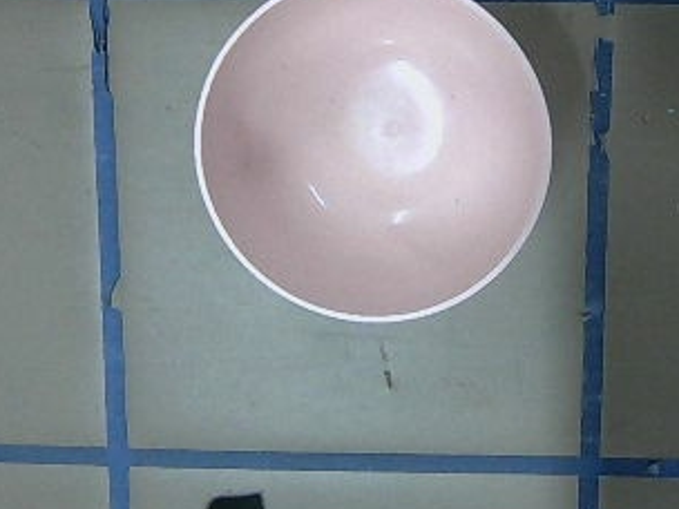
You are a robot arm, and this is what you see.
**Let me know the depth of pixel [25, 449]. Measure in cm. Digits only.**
57

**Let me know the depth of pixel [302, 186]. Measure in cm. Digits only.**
49

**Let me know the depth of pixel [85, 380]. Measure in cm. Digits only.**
55

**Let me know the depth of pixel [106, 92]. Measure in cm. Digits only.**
51

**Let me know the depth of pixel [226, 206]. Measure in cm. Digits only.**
45

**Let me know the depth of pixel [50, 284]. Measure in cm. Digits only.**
54

